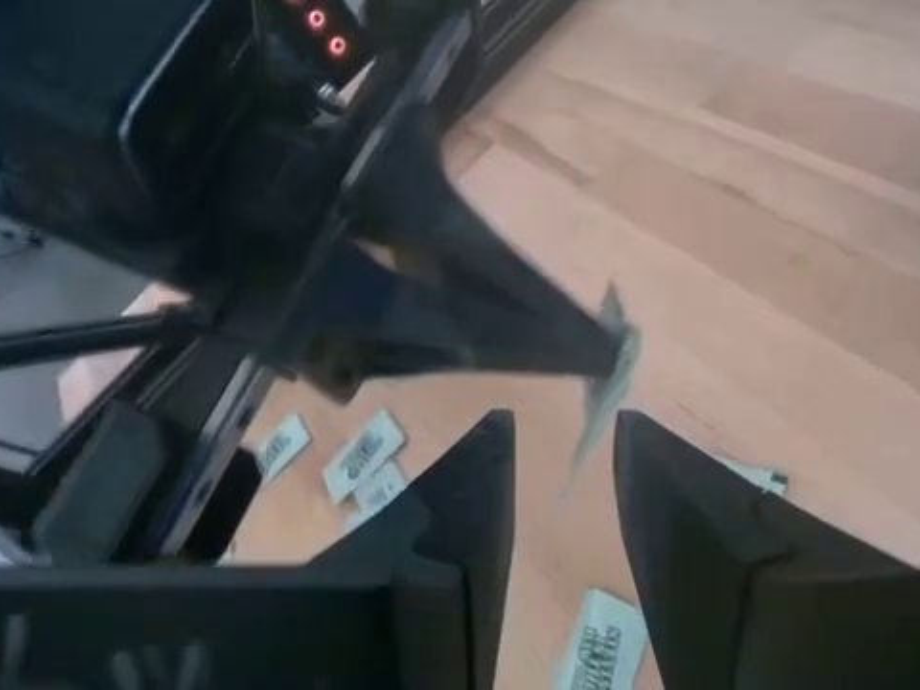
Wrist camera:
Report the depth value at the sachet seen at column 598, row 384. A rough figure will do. 164mm, roughly.
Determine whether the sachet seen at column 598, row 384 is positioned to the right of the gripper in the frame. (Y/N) Y
